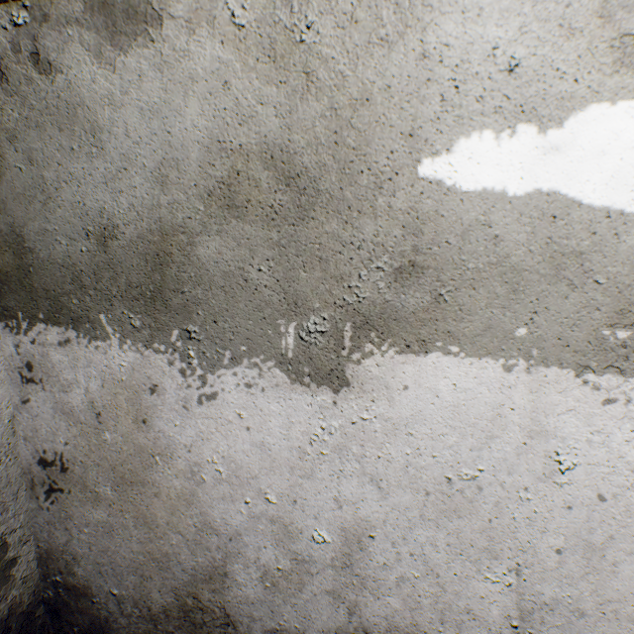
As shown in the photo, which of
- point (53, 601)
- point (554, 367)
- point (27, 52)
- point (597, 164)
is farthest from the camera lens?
point (53, 601)

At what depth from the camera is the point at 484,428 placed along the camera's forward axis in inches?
35.0

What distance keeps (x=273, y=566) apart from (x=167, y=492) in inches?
17.7

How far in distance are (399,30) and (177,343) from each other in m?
1.02

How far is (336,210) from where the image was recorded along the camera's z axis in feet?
2.79

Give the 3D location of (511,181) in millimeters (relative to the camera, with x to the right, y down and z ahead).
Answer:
(470, -326, 765)

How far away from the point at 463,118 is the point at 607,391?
78 centimetres

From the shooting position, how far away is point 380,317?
887 millimetres

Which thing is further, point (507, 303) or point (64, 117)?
point (64, 117)

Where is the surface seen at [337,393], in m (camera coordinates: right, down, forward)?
(0.06, 0.23, 0.95)

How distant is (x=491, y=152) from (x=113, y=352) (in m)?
1.26

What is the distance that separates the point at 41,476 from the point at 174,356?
81cm

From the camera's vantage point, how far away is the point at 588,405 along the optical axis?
83 cm

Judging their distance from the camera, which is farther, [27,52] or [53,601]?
[53,601]

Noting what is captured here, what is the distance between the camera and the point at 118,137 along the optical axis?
91 centimetres

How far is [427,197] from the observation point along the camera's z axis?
805 mm

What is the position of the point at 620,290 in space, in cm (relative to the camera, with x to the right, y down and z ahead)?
(74, -6, 77)

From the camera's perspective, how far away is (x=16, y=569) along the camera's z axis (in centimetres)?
123

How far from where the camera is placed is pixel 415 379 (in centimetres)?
90

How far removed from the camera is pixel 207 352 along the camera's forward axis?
1008mm

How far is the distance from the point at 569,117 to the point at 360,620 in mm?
1568

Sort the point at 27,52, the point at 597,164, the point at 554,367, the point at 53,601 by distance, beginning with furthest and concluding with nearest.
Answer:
the point at 53,601 > the point at 27,52 > the point at 554,367 > the point at 597,164

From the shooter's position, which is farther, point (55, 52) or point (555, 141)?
point (55, 52)
